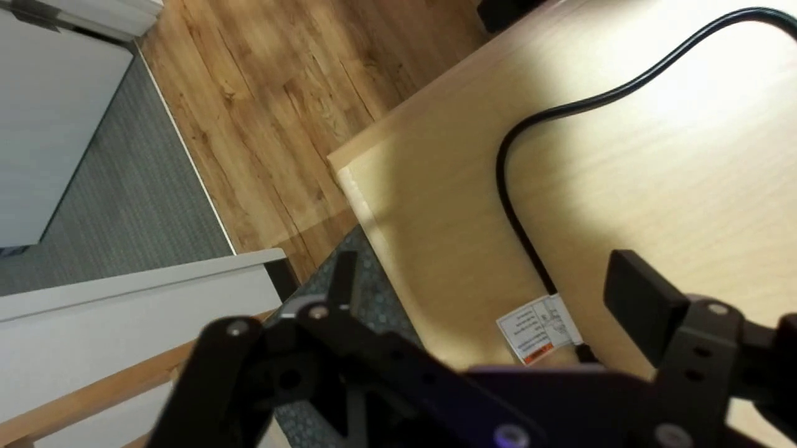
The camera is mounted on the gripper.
Query: Camera-to-white tag at (538,327) range? In centimetres, please. Leave out the unit.
Result: 40.3
Query: Hey, how wide's the white tag at (538,327)? In centimetres, please. Leave out the unit.
Result: 5.9
